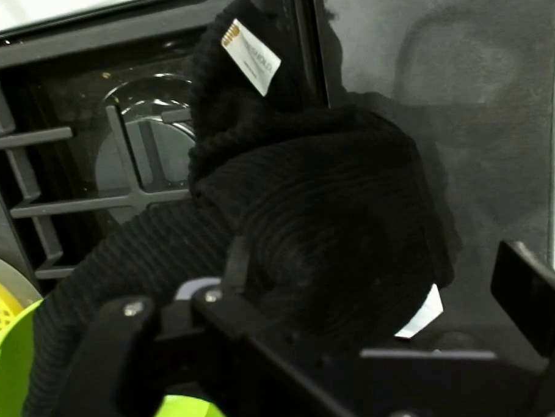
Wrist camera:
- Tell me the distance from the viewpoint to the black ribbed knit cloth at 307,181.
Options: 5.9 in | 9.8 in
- 9.8 in
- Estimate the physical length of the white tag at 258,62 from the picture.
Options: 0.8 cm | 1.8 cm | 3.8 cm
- 3.8 cm
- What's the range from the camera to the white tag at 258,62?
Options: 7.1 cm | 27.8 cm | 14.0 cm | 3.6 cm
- 27.8 cm
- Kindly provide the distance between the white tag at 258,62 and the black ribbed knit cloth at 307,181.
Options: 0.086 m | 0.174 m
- 0.086 m
